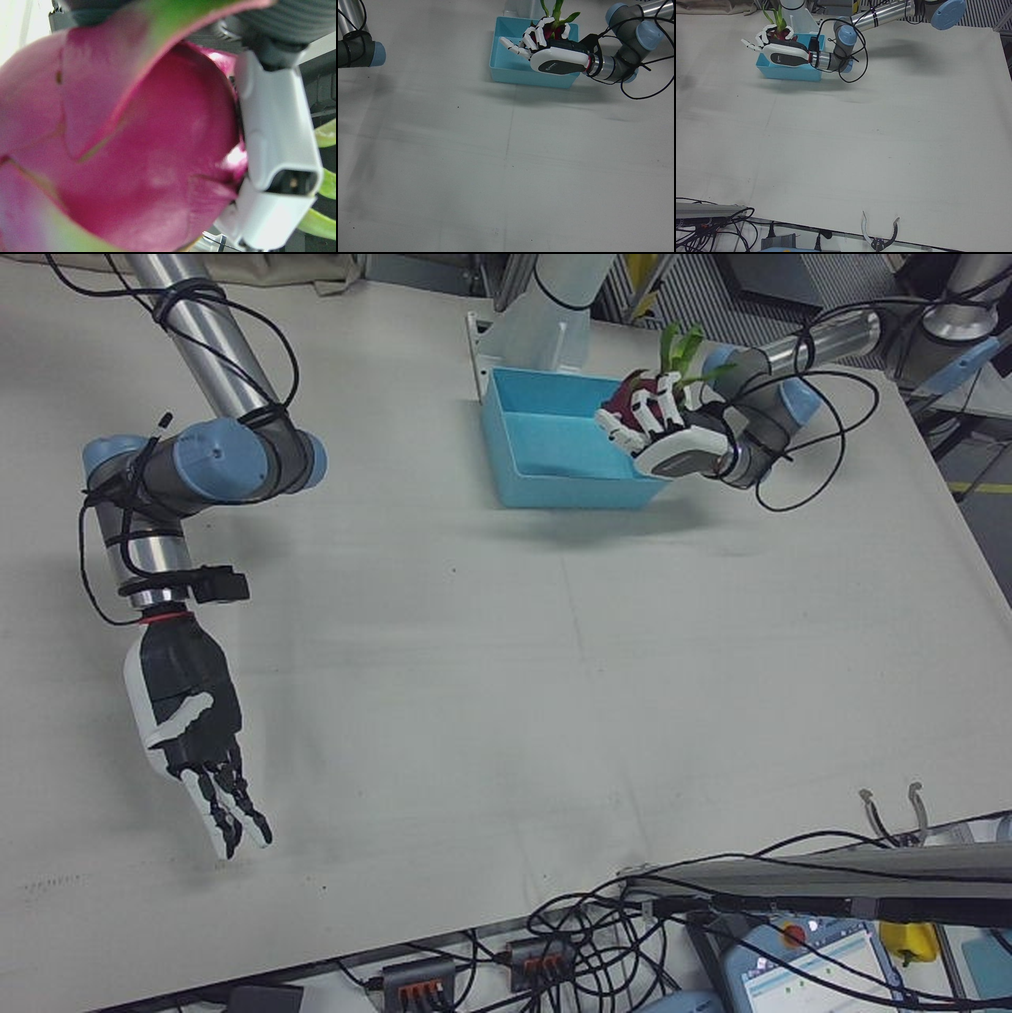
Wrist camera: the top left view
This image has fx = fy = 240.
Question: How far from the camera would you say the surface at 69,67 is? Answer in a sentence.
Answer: Measured from the camera, the surface at 69,67 is 0.098 m away.

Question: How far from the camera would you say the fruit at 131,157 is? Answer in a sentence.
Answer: Measured from the camera, the fruit at 131,157 is 0.093 m away.

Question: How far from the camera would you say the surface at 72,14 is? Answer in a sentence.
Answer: Measured from the camera, the surface at 72,14 is 0.095 m away.

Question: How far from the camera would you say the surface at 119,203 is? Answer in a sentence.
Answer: Measured from the camera, the surface at 119,203 is 0.091 m away.

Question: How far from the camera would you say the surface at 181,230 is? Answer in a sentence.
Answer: Measured from the camera, the surface at 181,230 is 0.103 m away.

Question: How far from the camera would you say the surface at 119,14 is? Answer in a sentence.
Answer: Measured from the camera, the surface at 119,14 is 0.091 m away.

